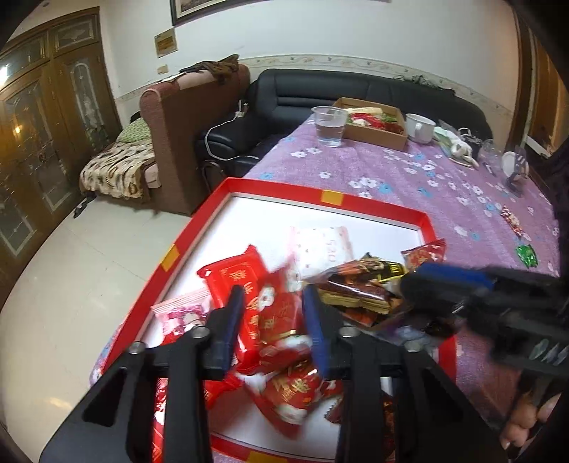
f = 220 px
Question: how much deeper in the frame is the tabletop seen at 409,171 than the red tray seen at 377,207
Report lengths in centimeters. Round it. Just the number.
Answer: 10

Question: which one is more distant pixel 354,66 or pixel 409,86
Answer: pixel 354,66

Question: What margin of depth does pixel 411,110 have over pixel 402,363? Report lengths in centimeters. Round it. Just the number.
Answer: 100

